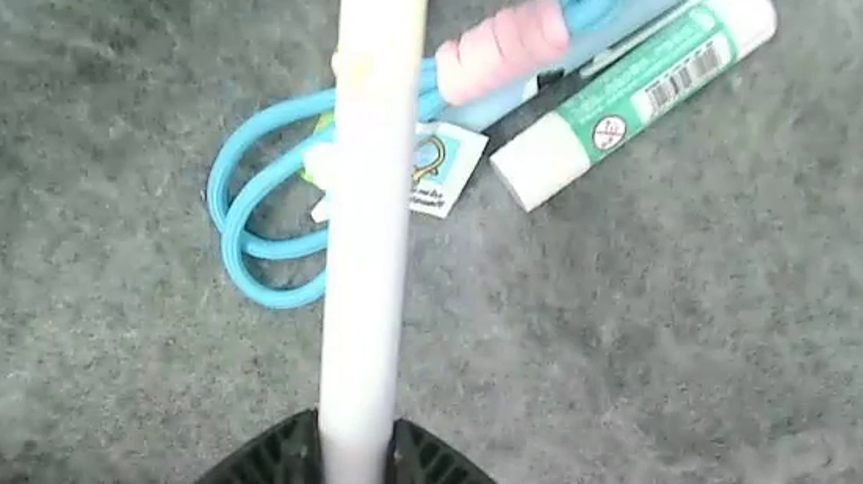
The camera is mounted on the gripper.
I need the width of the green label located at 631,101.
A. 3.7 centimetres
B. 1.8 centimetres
B.
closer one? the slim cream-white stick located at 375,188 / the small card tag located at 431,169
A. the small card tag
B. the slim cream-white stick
B.
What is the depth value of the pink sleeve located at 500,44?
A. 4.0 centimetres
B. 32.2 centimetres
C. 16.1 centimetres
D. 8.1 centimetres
C.
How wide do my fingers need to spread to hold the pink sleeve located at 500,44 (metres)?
0.015 metres
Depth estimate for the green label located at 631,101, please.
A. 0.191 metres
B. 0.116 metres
A.
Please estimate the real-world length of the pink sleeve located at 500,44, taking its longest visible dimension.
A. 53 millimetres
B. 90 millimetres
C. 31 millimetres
C.
